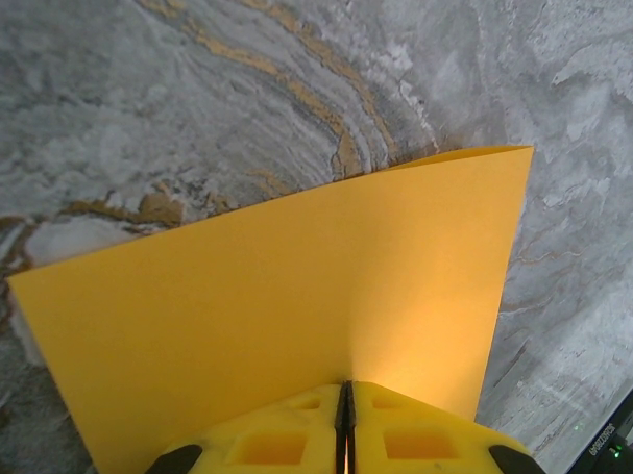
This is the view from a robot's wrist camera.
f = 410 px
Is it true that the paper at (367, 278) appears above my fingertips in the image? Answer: Yes
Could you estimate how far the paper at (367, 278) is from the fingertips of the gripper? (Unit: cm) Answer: Around 3.2 cm
